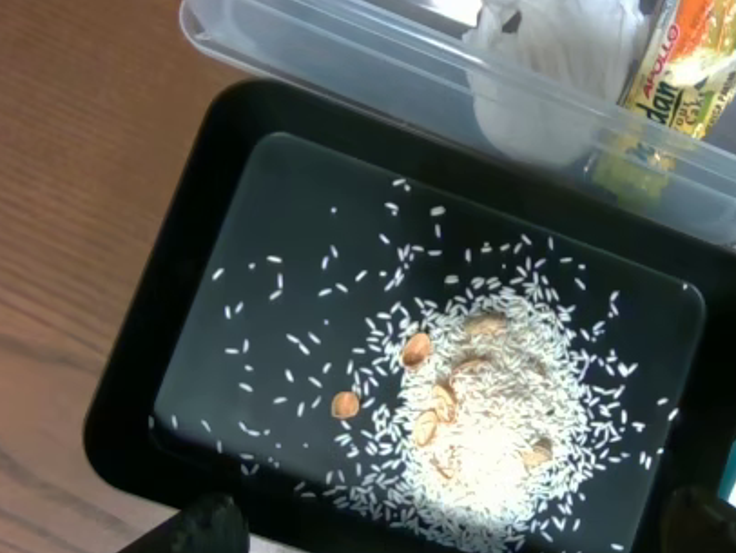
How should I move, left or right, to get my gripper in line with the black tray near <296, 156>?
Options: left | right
left
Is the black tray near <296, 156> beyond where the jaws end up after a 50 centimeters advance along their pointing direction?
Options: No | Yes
No
